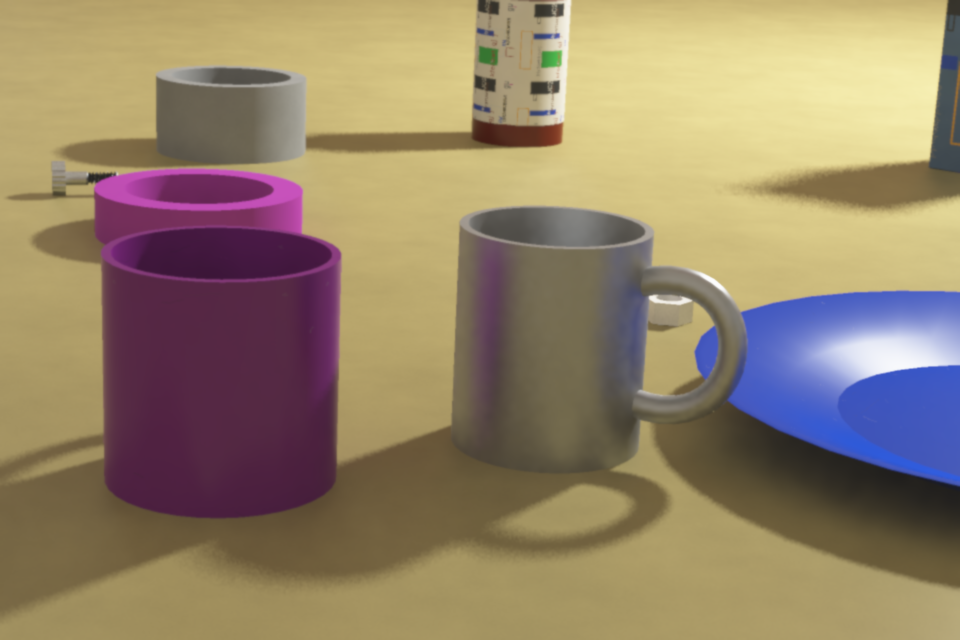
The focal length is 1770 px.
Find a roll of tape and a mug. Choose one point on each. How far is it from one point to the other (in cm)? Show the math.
Roll of tape: pixel (194, 188), depth ≈ 94.5 cm
Mug: pixel (570, 339), depth ≈ 58.6 cm
Gap in the image plane ≈ 19.8 cm
Depth gap = 94.5 - 58.6 = 35.9 cm
Distance = √(gap in the image plane² + depth gap²) = √(19.8² + 35.9²) = 41.0 cm
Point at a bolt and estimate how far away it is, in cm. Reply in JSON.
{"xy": [73, 178], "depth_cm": 98.5}
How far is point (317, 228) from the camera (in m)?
0.938
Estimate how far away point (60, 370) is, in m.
0.684
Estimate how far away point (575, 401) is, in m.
0.593
